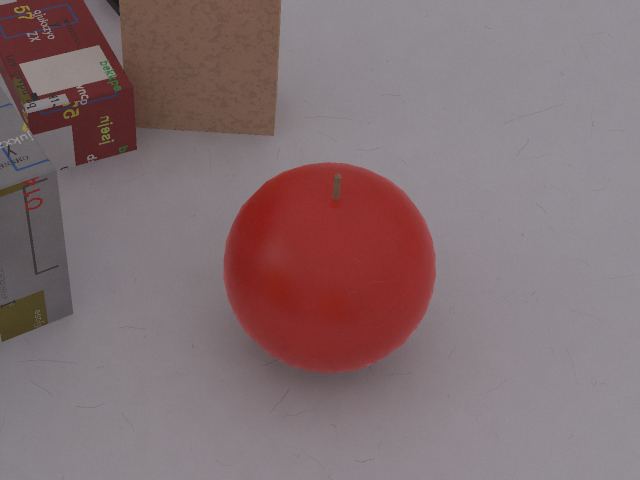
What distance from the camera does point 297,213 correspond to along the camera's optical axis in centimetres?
46.4

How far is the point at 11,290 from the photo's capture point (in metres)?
0.489

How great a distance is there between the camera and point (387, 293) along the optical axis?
46.1cm

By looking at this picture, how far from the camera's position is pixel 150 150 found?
584mm

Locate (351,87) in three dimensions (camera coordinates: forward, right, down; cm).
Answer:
(62.2, 1.5, -7.1)

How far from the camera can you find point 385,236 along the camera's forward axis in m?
0.463

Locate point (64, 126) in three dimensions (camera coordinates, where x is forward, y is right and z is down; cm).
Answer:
(55.6, -10.6, -4.7)

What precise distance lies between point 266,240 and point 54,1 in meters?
0.195

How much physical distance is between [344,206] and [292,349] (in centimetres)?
5.4

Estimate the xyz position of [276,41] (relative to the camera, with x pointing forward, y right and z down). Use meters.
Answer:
(0.556, -0.018, -0.083)

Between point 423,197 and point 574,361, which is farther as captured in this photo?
point 423,197

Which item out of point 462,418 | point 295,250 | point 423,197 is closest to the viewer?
point 295,250

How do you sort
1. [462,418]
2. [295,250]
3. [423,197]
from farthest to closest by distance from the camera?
[423,197]
[462,418]
[295,250]

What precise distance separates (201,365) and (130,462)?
0.050 m

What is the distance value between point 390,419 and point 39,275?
140 millimetres

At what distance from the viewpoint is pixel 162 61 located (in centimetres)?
56.6

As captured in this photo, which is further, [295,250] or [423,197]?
[423,197]

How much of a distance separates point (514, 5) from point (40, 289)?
0.987 feet

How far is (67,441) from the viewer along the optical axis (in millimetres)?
477

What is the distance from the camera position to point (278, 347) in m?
0.474

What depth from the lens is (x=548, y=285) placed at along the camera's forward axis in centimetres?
54.3

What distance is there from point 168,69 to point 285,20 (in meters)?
0.104
